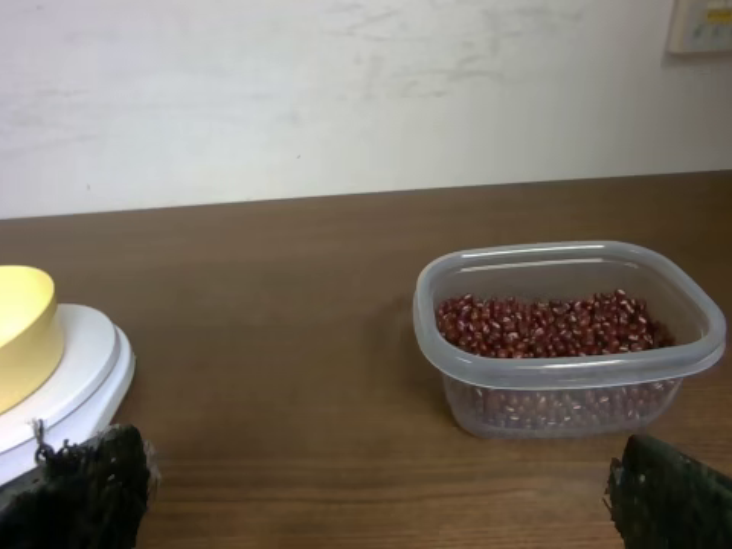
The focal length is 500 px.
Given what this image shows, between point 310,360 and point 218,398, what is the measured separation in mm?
67

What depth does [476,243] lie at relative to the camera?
0.487 metres

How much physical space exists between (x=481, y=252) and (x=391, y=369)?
0.335 feet

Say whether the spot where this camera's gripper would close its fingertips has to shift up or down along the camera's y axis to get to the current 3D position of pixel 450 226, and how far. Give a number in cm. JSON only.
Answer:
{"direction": "up", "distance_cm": 8.5}

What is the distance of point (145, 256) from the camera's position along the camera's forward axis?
0.521m

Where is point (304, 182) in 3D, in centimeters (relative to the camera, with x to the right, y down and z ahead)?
(-7.5, -11.3, 60.8)

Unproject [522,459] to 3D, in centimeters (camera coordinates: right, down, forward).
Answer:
(8.8, 10.4, 27.4)

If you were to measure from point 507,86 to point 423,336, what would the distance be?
0.394m

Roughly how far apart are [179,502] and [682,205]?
544 millimetres

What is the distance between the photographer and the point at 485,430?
0.280 m

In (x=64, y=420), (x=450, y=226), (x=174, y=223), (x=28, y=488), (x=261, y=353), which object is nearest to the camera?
(x=28, y=488)

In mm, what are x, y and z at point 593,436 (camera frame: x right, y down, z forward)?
(133, 94, 281)

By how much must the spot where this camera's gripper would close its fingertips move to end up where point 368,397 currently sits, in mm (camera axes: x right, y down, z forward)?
(-2, 46, 231)

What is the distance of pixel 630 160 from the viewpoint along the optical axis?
58.7 centimetres

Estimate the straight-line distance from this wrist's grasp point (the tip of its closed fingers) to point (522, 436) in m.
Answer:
0.210

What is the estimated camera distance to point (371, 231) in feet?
1.724

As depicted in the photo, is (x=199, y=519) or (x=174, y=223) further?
(x=174, y=223)

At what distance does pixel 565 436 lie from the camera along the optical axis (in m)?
0.277

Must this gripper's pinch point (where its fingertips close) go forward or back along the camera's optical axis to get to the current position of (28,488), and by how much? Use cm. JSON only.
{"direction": "back", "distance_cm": 2.6}

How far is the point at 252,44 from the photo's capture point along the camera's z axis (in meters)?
0.529

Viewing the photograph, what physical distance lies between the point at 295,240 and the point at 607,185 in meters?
0.374

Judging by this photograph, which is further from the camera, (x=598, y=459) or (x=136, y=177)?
(x=136, y=177)

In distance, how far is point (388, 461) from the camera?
282mm

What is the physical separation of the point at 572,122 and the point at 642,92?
82 millimetres

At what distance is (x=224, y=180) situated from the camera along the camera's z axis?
609 mm

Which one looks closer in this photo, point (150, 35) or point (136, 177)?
point (150, 35)

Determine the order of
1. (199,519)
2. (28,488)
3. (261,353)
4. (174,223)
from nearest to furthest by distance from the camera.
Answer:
(28,488) → (199,519) → (261,353) → (174,223)
